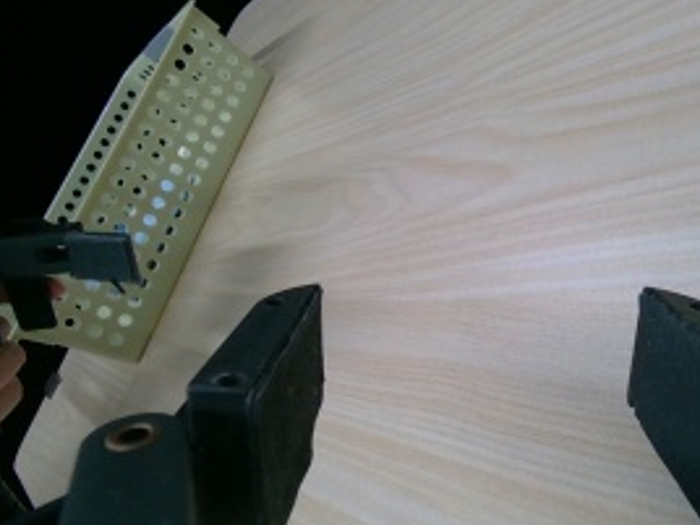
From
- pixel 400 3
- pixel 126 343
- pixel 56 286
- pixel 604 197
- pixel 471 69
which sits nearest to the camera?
pixel 604 197

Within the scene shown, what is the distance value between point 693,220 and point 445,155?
0.122 meters

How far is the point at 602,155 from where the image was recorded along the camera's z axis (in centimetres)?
17.4

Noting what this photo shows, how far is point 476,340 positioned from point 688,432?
0.116 metres

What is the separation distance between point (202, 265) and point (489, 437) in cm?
31.6

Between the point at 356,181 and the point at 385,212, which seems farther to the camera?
the point at 356,181

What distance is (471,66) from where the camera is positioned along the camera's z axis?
0.261m

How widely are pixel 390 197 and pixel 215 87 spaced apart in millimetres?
274

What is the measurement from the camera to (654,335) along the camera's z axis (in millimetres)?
77

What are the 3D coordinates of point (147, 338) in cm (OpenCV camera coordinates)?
(-15.2, 5.8, 45.3)

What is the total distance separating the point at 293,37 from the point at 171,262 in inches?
8.93

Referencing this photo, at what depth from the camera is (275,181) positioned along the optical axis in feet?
1.290

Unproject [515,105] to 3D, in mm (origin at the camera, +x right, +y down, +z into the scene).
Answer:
(66, -62, 220)

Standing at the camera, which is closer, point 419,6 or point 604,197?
point 604,197

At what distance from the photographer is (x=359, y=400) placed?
21.7cm

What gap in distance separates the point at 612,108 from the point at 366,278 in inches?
4.76

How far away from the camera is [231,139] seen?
48.9 cm

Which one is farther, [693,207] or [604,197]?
[604,197]

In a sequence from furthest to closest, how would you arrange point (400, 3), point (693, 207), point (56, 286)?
1. point (400, 3)
2. point (56, 286)
3. point (693, 207)

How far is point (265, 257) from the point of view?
352 millimetres

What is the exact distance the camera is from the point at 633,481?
0.401ft

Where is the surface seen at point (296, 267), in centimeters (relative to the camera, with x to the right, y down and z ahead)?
(-2.8, 0.3, 31.2)

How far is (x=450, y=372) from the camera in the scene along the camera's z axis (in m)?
0.185
